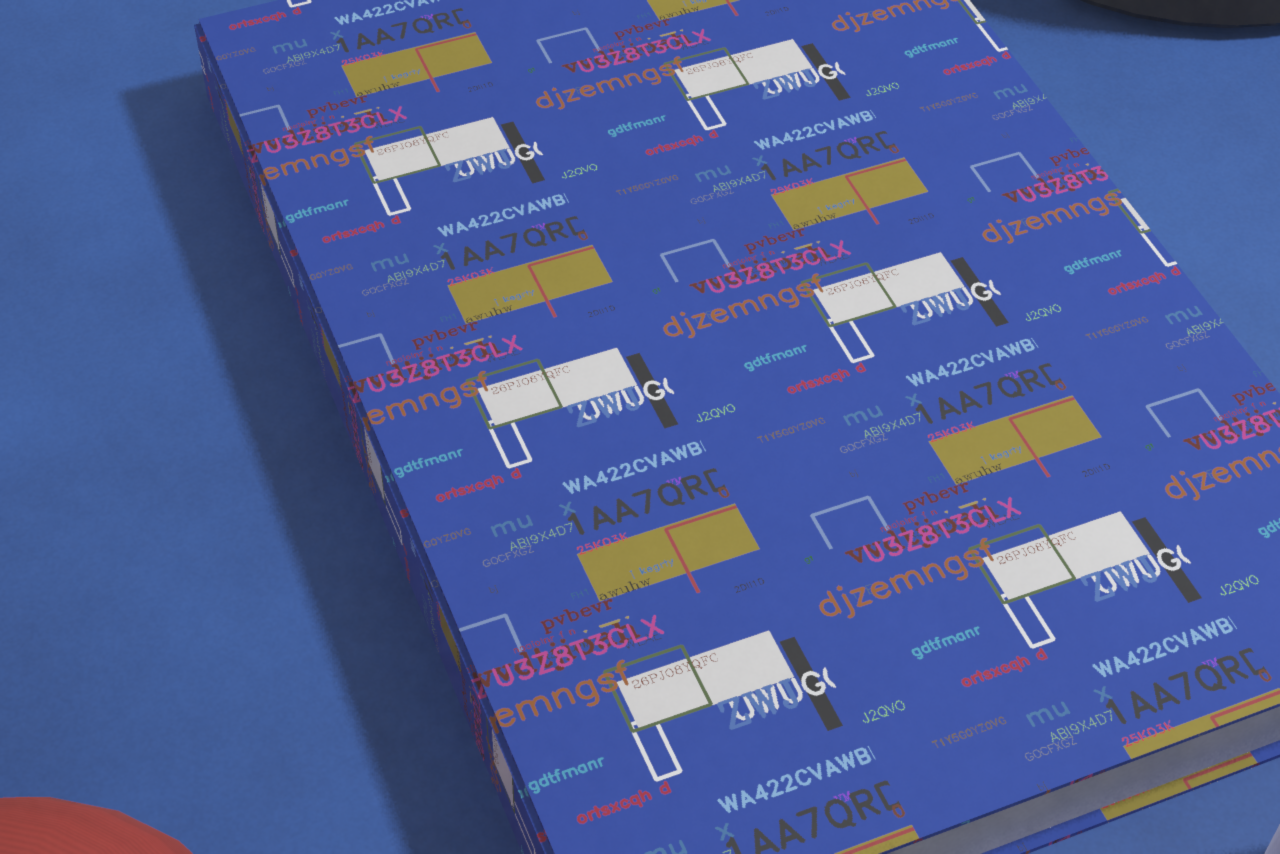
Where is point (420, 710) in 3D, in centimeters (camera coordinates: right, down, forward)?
(-3.1, 4.1, 29.9)

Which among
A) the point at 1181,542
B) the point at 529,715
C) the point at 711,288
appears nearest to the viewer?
the point at 529,715

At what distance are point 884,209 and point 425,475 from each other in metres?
0.091

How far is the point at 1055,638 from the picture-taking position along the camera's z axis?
28.8cm

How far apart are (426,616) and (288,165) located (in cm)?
8.5

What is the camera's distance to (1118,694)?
0.283m

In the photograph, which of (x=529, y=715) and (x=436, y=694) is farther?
(x=436, y=694)

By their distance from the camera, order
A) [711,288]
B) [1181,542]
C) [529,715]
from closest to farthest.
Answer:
1. [529,715]
2. [1181,542]
3. [711,288]

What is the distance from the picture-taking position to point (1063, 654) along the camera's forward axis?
28.6cm

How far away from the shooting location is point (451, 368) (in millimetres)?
317

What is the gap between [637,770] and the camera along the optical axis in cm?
27.4

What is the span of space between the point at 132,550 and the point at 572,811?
0.088 m

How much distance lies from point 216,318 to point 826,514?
11.2 cm

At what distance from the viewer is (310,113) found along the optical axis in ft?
1.158

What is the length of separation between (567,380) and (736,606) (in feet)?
0.157

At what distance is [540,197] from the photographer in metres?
0.341

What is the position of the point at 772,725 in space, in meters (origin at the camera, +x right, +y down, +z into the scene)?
(0.018, 0.040, 0.278)

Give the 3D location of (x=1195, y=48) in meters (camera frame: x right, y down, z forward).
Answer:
(0.105, -0.072, 0.395)

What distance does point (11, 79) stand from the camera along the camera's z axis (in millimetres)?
383

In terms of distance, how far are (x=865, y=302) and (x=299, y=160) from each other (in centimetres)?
9.7

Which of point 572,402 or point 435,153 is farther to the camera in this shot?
point 435,153

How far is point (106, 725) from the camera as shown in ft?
0.974

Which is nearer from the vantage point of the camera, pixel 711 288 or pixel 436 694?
pixel 436 694
